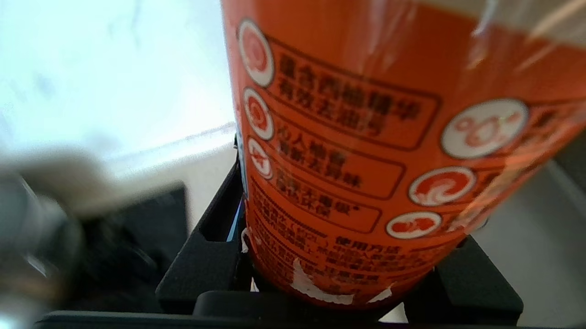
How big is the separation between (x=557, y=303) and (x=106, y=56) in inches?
34.71

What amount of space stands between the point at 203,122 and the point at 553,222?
766 mm

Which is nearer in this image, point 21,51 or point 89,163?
point 21,51

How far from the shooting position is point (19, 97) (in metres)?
0.420

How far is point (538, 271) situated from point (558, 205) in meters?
0.170

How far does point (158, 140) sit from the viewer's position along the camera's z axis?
1.827ft

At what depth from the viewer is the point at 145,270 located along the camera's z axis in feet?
1.715

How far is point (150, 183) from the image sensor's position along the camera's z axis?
62.1cm

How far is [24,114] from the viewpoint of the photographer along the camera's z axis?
442 millimetres

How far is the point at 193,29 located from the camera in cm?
41.3

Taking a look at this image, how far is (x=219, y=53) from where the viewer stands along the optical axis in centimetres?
45.2

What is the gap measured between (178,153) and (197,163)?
0.045 metres

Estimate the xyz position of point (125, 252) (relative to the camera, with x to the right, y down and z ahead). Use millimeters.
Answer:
(-312, 156, 548)

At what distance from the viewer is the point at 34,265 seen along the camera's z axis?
1.484 feet

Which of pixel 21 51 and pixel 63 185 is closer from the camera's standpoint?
pixel 21 51

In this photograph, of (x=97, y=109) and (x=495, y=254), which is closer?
(x=97, y=109)

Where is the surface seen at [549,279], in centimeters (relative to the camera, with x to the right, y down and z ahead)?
(50.8, 22.3, 58.4)

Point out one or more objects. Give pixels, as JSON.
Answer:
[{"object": "bottle", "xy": [366, 137]}]
